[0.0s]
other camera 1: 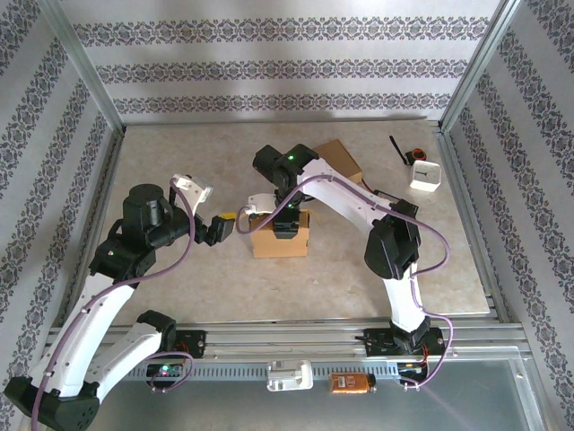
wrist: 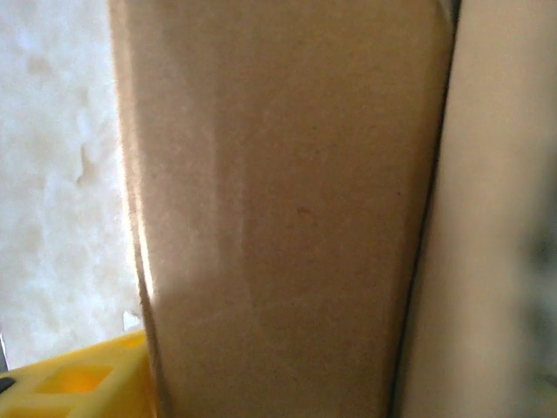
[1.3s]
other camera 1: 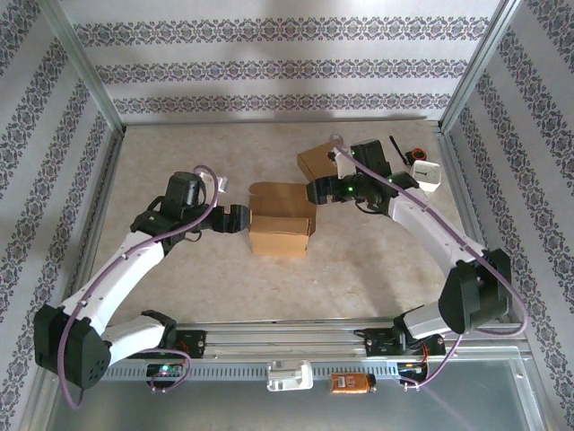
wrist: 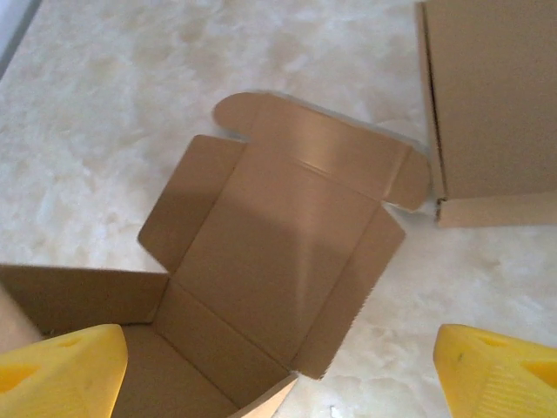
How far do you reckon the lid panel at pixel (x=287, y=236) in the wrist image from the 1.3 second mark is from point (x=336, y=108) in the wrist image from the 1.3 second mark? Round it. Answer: From the lid panel at pixel (x=287, y=236) in the wrist image from the 1.3 second mark to point (x=336, y=108) in the wrist image from the 1.3 second mark it is 5 in.
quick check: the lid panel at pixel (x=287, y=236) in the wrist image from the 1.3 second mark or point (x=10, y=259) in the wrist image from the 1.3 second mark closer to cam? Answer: Of the lid panel at pixel (x=287, y=236) in the wrist image from the 1.3 second mark and point (x=10, y=259) in the wrist image from the 1.3 second mark, nearest the camera position is the lid panel at pixel (x=287, y=236) in the wrist image from the 1.3 second mark.
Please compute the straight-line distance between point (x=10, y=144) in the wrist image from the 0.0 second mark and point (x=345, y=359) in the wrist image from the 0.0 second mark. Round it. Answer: Taking depth into account, point (x=10, y=144) in the wrist image from the 0.0 second mark and point (x=345, y=359) in the wrist image from the 0.0 second mark are 10 in apart.
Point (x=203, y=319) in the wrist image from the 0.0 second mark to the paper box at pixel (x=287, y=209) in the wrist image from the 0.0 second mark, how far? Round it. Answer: The estimated distance from the paper box at pixel (x=287, y=209) in the wrist image from the 0.0 second mark to point (x=203, y=319) in the wrist image from the 0.0 second mark is 1 in.
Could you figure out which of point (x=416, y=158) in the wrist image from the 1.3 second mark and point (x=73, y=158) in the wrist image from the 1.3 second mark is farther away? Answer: From the camera's viewpoint, the farther of point (x=416, y=158) in the wrist image from the 1.3 second mark and point (x=73, y=158) in the wrist image from the 1.3 second mark is point (x=73, y=158) in the wrist image from the 1.3 second mark.
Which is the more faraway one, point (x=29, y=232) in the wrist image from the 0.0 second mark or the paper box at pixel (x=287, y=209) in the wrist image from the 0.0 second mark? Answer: Of point (x=29, y=232) in the wrist image from the 0.0 second mark and the paper box at pixel (x=287, y=209) in the wrist image from the 0.0 second mark, the one farther from the camera is point (x=29, y=232) in the wrist image from the 0.0 second mark.
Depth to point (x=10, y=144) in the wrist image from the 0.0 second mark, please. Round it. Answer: Point (x=10, y=144) in the wrist image from the 0.0 second mark has a depth from the camera of 8 in.
